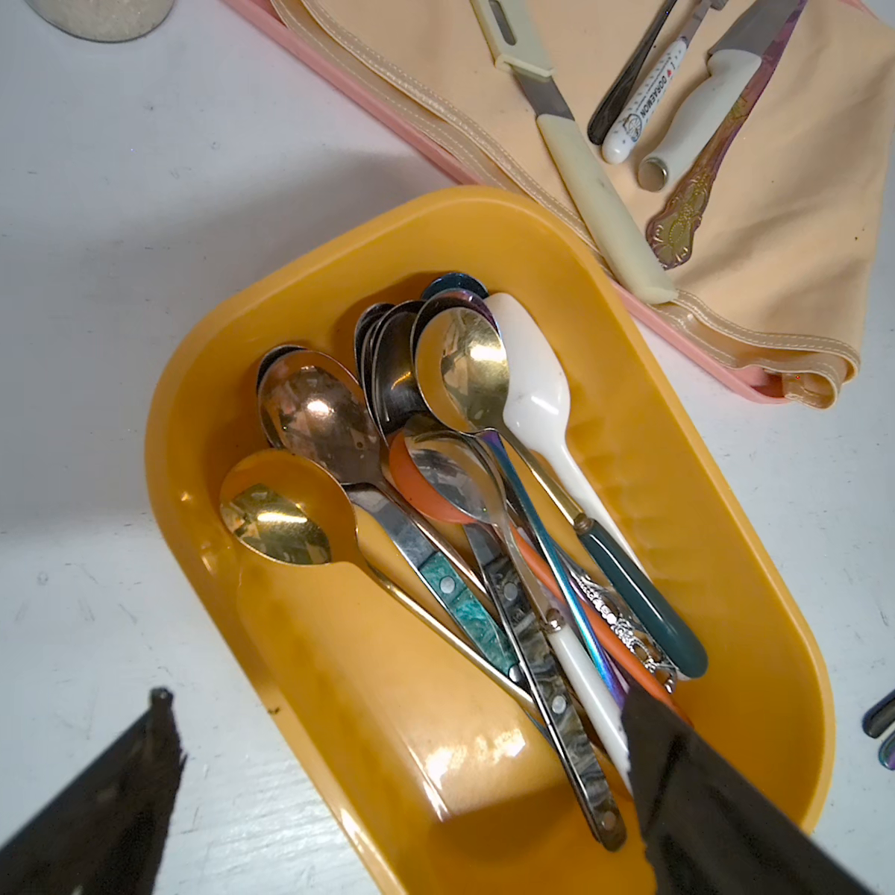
(1) How far is the teal handle located at (626, 576) from the end of the gripper fingers? I need it in centimeters.
Solution: ~15.3 centimetres
